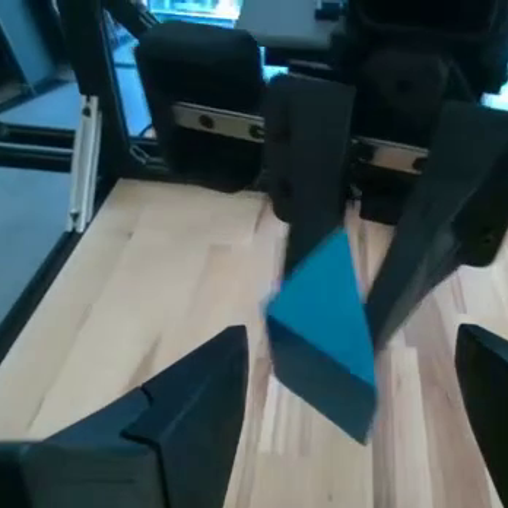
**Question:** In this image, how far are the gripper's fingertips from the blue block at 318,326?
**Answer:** approx. 0.020 m

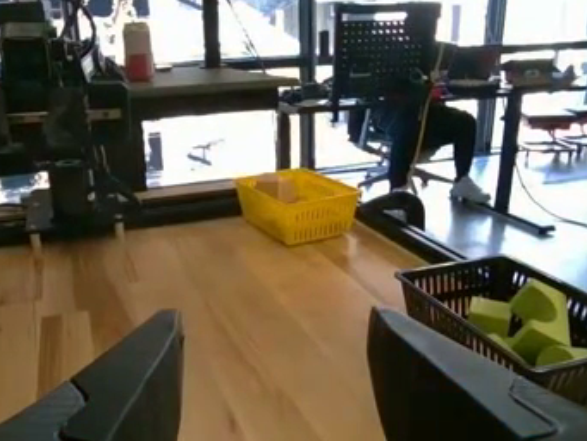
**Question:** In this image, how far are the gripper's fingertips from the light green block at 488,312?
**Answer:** approx. 0.380 m

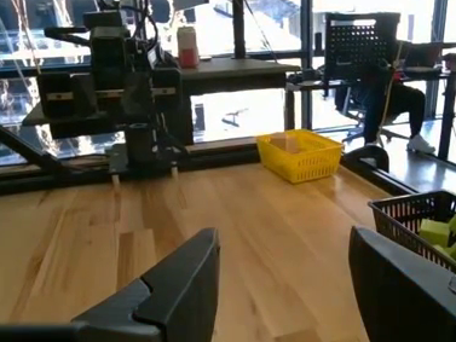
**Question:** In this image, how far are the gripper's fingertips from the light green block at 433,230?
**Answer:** approx. 0.379 m

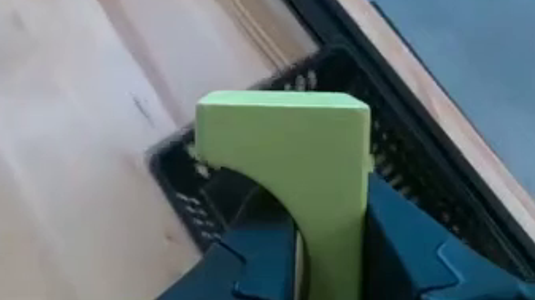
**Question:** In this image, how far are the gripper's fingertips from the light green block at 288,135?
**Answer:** approx. 0.026 m

